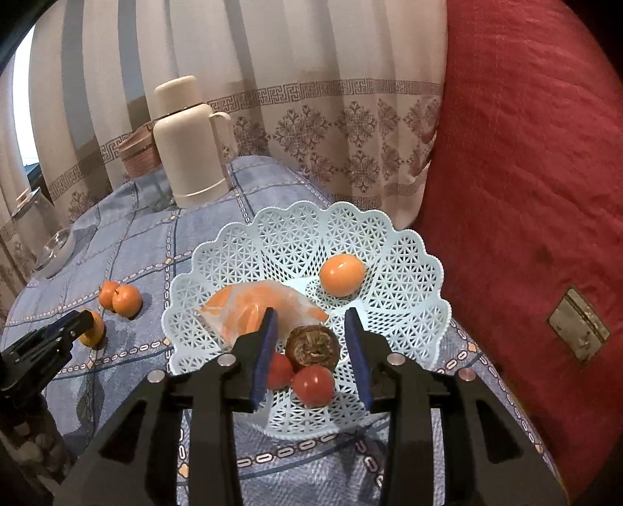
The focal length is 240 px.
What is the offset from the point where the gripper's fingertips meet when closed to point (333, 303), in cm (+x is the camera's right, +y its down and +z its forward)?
(2.2, 0.8, 8.6)

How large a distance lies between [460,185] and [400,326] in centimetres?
85.8

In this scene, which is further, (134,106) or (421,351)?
(134,106)

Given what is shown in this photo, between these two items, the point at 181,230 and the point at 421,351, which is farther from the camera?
the point at 181,230

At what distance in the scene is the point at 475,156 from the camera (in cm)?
66.8

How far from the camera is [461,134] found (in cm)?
69.8

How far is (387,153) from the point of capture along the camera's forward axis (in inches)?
30.69

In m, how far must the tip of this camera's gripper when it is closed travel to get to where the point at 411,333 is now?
0.080

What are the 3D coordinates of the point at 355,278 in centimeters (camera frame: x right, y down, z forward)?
(4.0, 2.1, 20.5)

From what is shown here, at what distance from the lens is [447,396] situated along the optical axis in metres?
0.061

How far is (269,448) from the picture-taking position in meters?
0.123

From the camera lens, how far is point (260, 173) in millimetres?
475

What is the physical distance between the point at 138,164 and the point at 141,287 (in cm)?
25.1

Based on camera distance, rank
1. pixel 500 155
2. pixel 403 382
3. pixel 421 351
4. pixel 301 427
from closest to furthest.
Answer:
pixel 403 382, pixel 301 427, pixel 421 351, pixel 500 155

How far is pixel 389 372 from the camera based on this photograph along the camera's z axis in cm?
7.2

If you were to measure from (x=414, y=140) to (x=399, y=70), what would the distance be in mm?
274

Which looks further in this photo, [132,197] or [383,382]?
[132,197]

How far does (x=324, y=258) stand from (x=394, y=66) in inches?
29.79

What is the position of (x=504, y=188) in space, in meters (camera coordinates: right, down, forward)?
(0.666, -0.227, 0.589)

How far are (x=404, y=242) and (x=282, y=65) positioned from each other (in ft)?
1.812

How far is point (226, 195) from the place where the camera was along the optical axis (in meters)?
0.418

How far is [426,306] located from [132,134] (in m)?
0.514

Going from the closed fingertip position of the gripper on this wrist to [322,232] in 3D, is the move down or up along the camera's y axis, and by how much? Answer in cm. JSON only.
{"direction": "up", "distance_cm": 6.0}

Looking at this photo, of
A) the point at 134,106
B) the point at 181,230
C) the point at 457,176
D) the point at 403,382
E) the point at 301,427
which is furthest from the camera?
the point at 457,176

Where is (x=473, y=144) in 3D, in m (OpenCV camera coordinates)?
(0.610, -0.407, 0.662)

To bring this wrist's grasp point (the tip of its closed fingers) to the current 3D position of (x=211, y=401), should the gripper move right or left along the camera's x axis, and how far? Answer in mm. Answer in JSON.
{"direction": "left", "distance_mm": 29}

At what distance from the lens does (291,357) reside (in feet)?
0.521
